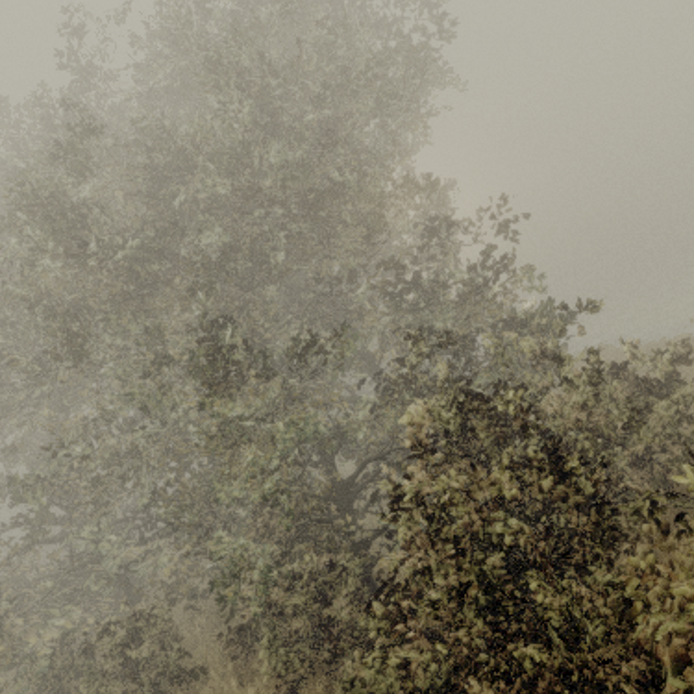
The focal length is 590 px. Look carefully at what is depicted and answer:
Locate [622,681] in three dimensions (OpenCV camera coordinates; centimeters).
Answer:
(257, 309, 556)

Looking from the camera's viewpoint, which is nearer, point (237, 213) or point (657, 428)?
point (657, 428)

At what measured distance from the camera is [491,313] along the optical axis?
12947 mm

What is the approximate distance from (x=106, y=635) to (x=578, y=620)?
451 inches

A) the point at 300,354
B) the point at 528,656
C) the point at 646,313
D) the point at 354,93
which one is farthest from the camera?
the point at 646,313

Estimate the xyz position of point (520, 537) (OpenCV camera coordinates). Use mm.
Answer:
(1500, 1614, 5094)

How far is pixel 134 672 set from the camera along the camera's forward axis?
42.9ft

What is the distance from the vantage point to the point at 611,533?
20.9ft

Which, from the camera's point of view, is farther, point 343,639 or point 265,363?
point 343,639

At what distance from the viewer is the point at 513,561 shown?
6000mm

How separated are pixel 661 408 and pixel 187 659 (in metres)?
12.0

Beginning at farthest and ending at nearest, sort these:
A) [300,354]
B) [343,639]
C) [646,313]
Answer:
[646,313] > [343,639] > [300,354]

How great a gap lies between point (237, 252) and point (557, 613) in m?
8.01

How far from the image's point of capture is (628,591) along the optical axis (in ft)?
19.1

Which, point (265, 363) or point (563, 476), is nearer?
point (563, 476)

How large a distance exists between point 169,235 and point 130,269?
0.93 meters

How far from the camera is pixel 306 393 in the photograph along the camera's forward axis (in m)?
12.2

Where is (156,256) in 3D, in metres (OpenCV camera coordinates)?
(-3.56, -1.74, 11.27)

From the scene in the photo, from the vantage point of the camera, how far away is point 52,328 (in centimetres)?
1069

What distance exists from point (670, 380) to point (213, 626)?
1384 centimetres

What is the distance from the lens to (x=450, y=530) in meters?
6.38

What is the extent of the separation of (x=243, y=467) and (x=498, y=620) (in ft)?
15.2
